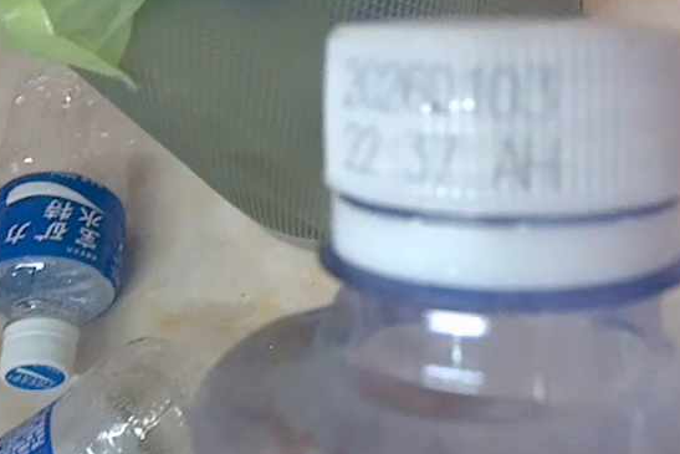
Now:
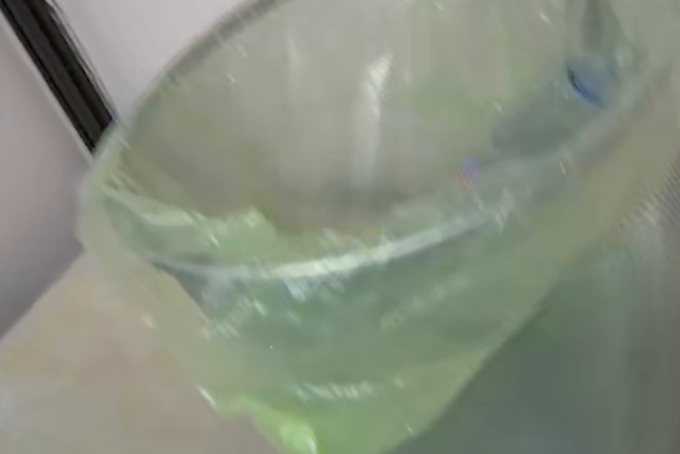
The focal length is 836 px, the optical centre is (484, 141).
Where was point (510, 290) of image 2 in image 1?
out of view
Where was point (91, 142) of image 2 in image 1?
out of view
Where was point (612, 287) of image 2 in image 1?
out of view
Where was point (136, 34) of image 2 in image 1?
out of view
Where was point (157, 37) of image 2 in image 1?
out of view
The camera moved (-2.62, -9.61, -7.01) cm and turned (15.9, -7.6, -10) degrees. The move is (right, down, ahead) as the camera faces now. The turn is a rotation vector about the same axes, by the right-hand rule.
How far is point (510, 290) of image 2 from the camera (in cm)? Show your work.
Same point in image 1: out of view, so can't triangulate
Estimated depth ≈ 28.4 cm
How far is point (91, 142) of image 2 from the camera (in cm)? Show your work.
Same point in image 1: out of view, so can't triangulate
Estimated depth ≈ 91.8 cm
